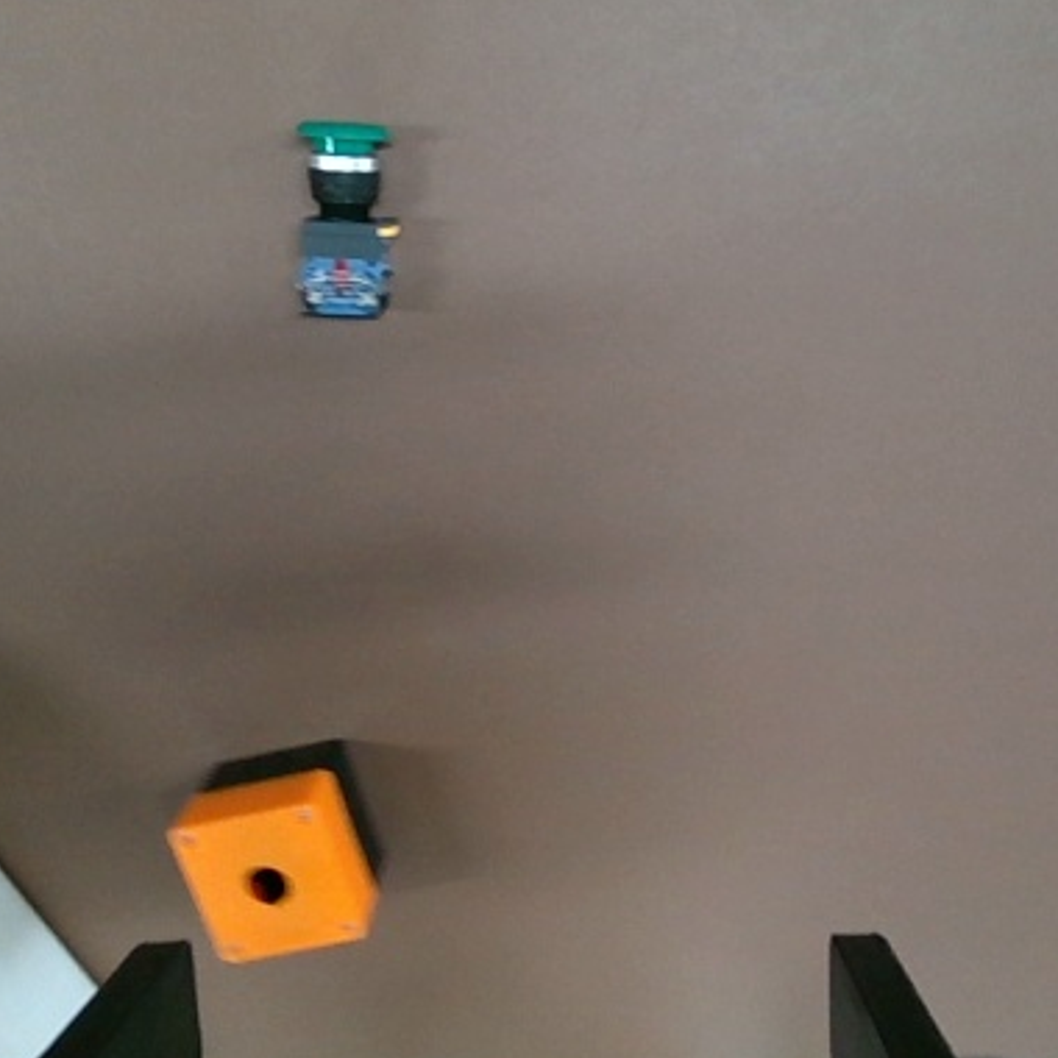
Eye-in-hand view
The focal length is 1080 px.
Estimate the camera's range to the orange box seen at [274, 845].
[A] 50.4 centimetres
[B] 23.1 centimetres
A
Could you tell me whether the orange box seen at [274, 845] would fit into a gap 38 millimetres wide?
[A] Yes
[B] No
B
